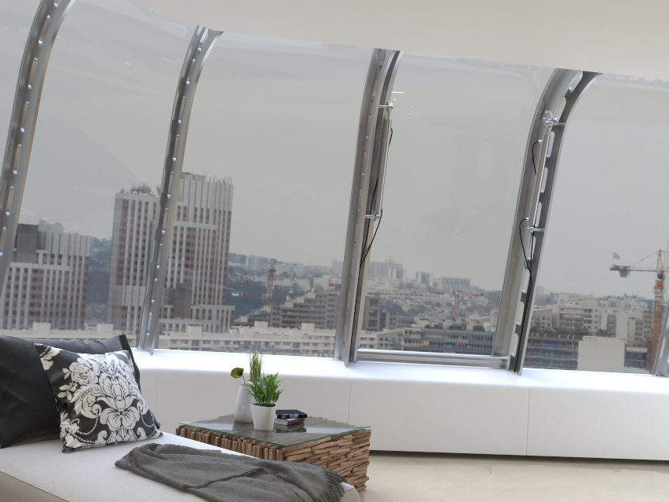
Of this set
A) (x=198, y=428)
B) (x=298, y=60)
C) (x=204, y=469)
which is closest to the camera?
(x=204, y=469)

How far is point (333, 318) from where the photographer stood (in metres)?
6.10

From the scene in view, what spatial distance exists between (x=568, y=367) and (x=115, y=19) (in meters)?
4.88

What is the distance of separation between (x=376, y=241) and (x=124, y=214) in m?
2.10

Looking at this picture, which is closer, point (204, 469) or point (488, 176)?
point (204, 469)

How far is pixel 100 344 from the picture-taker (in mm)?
4033

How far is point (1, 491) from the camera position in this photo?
2988 mm

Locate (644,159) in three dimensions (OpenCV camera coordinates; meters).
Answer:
(2.70, -0.79, 6.15)

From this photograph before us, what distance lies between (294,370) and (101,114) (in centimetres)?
250

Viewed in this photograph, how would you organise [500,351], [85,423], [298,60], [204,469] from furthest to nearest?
[500,351], [298,60], [85,423], [204,469]

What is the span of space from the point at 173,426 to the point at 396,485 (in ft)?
5.99

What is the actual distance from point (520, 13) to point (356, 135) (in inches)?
82.3

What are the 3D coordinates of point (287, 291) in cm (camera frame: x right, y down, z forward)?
(-40, 35, 599)

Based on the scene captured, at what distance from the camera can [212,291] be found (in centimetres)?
591

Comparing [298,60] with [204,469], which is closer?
[204,469]

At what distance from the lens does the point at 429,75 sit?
556 cm

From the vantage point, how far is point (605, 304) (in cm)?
642

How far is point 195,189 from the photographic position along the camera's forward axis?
5.69m

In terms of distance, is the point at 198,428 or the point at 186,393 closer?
the point at 198,428

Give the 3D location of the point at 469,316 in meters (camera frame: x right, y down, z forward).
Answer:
(1.22, 0.59, 6.27)

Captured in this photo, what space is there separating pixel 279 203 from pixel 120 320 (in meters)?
1.64

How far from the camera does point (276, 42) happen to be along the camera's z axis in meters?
5.25

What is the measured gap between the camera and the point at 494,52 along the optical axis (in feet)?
14.8
